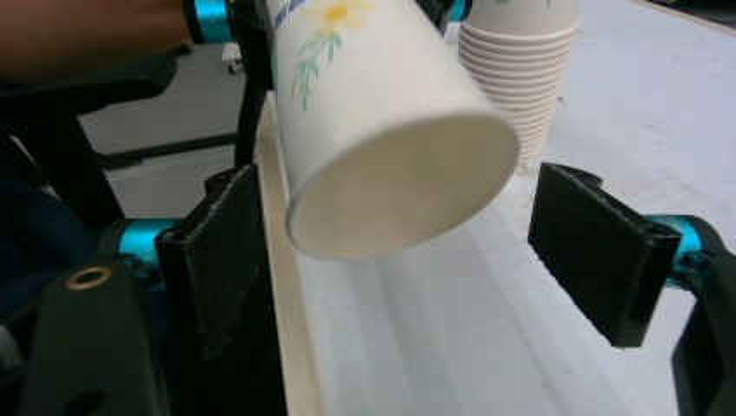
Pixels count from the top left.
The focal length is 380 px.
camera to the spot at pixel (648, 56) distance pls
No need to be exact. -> 0.39 metres
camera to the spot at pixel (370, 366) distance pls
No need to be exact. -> 0.18 metres
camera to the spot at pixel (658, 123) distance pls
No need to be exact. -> 0.30 metres
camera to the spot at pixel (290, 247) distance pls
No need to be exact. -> 0.24 metres
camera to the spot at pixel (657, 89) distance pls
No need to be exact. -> 0.34 metres
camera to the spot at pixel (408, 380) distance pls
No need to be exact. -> 0.18 metres
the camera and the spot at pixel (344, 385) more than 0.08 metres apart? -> yep
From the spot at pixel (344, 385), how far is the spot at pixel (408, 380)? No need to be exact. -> 0.03 metres
